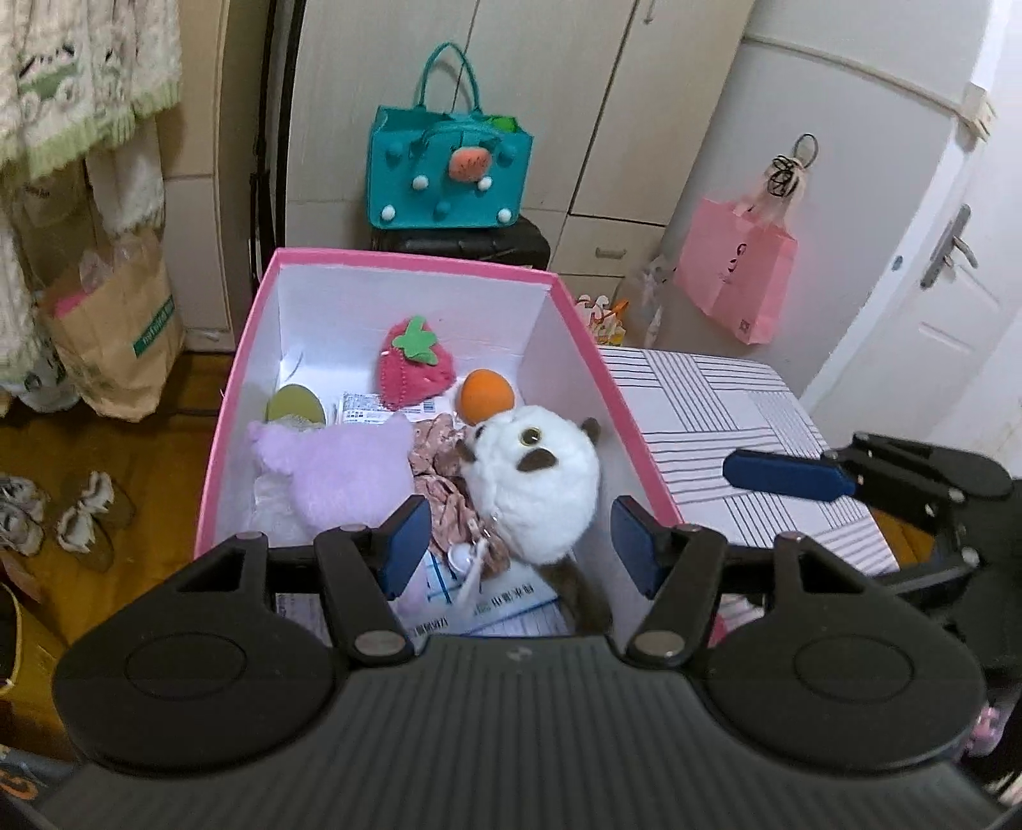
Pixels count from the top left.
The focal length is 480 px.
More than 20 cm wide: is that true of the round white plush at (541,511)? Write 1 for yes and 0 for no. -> 0
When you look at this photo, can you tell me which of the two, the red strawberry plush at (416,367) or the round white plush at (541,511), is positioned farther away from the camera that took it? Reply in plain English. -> The red strawberry plush is farther.
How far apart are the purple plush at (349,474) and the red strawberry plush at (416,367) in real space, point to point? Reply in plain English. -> Around 12 cm.
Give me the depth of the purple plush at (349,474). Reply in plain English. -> Approximately 20 cm.
